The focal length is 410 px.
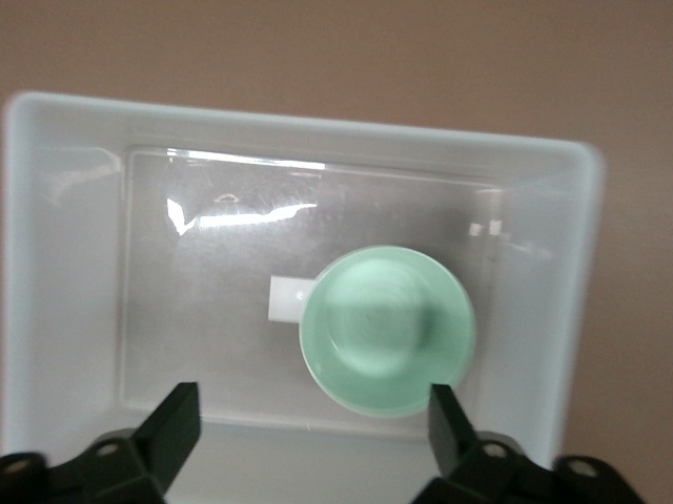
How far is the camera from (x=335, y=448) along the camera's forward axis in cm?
34.1

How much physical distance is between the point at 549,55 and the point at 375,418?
318mm

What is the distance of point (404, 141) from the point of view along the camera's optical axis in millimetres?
229

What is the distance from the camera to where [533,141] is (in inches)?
8.45

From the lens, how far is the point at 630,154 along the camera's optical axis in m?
0.315

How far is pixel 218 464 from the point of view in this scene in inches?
13.45

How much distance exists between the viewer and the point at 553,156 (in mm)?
226

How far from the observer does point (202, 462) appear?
342mm

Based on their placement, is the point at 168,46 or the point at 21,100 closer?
the point at 21,100

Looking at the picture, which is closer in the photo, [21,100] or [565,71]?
[21,100]

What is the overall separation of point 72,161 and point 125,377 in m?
0.178

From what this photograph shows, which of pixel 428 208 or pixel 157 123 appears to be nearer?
pixel 157 123

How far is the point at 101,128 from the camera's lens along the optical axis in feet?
0.850

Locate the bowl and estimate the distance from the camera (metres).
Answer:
(387,327), 0.330 metres

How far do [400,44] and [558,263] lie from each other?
19.7cm

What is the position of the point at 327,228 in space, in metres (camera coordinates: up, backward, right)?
(0.022, -0.320, -0.010)

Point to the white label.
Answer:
[283, 299]

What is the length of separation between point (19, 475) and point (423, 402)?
239 millimetres

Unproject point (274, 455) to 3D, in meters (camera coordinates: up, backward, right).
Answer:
(-0.167, -0.341, -0.055)
